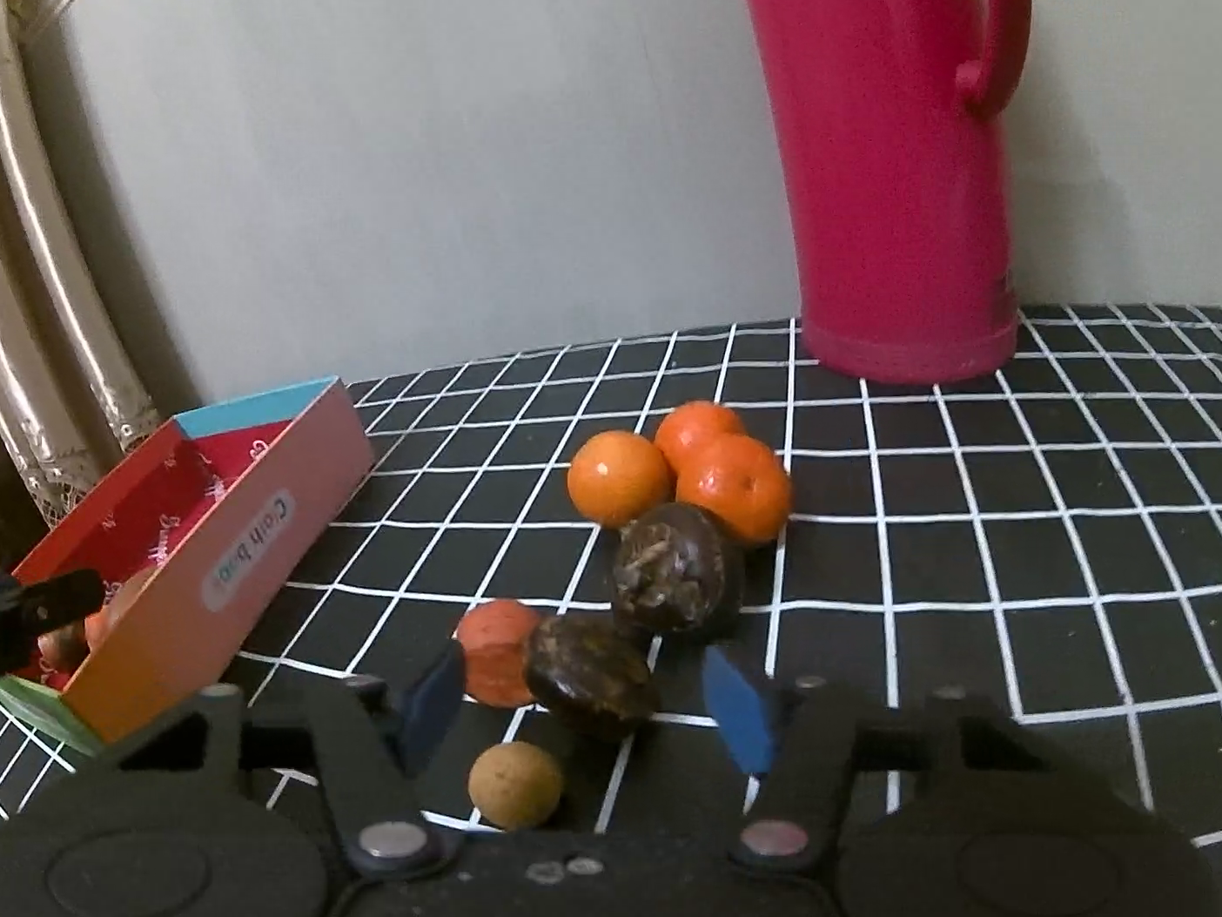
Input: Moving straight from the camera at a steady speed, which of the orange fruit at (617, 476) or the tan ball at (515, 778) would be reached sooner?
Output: The tan ball
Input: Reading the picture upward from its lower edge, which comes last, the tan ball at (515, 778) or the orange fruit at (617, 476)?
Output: The orange fruit
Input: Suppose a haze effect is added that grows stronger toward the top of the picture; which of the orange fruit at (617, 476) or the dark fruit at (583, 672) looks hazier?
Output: The orange fruit
